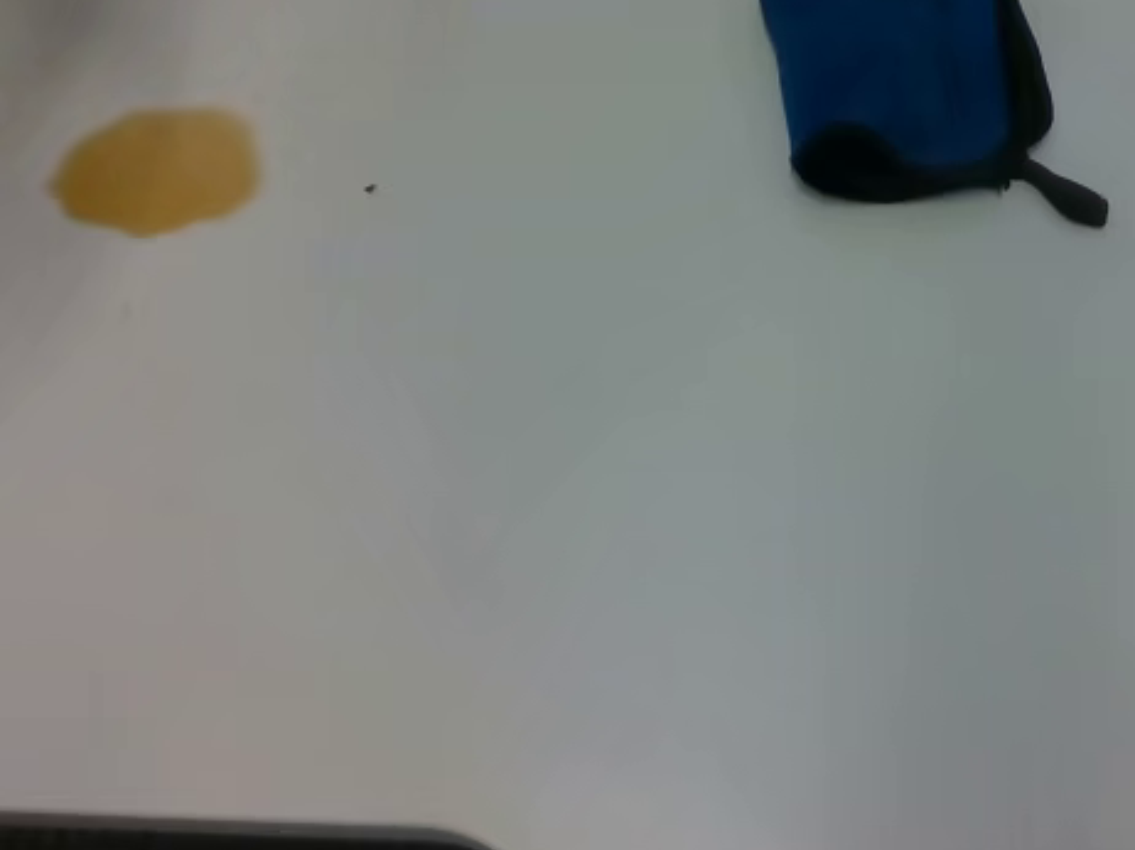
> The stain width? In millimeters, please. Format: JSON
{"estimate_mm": 80}
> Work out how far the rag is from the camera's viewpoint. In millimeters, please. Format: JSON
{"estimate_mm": 609}
